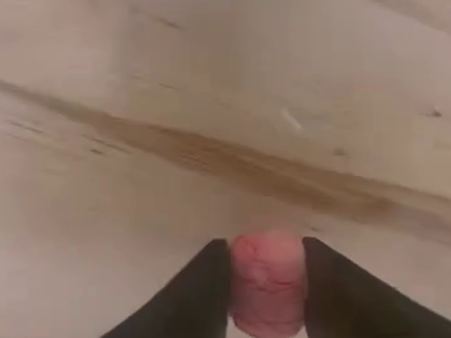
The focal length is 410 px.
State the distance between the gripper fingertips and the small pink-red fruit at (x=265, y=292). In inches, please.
About 0.6 in.

